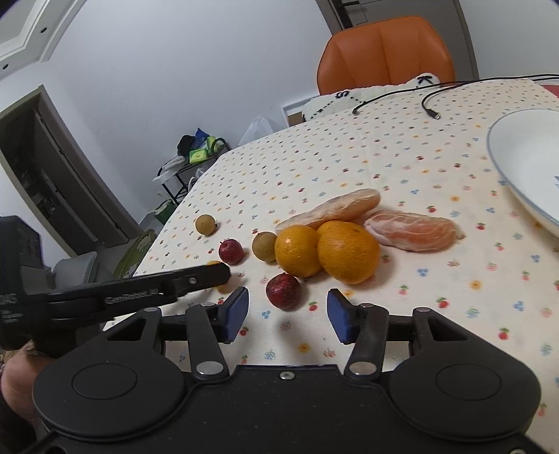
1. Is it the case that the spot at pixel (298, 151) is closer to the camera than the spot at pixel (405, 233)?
No
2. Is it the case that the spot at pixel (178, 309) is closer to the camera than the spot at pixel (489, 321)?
No
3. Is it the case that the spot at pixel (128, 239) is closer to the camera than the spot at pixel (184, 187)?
No
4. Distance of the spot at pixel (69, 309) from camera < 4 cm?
No
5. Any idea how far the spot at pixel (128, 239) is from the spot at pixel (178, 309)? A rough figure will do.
Just about 291 cm.
